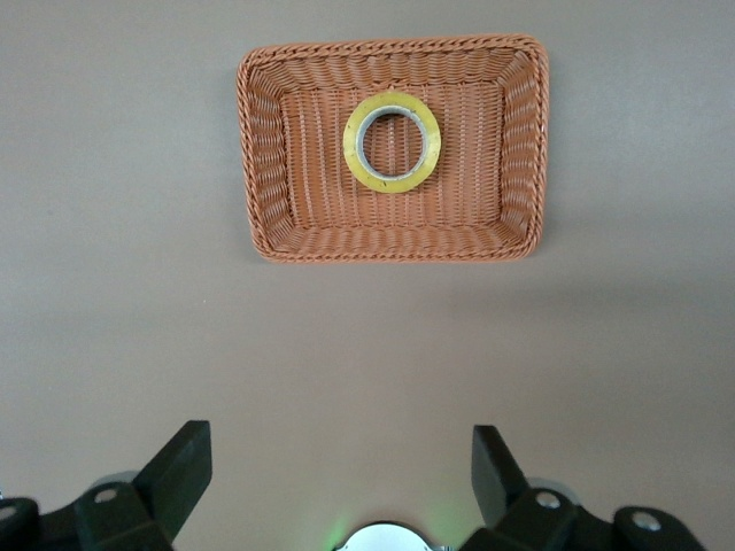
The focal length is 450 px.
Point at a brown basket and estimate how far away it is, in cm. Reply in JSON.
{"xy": [476, 211], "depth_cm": 57.1}
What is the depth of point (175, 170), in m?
0.59
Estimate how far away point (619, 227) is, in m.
0.57
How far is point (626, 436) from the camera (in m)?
0.63
